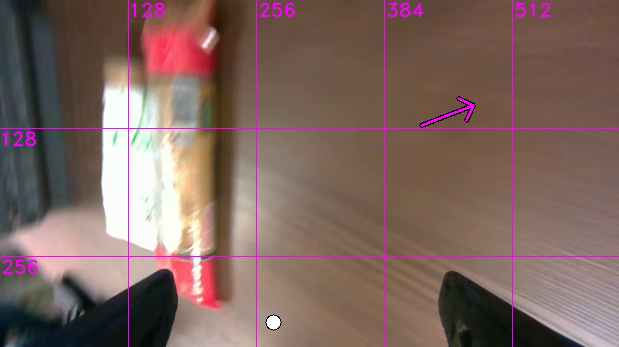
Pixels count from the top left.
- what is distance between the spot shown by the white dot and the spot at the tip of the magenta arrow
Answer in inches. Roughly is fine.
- Approx. 11 in.
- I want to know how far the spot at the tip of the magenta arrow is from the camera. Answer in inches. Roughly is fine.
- Approx. 8 in.
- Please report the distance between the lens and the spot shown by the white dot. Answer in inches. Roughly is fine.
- Approx. 13 in.
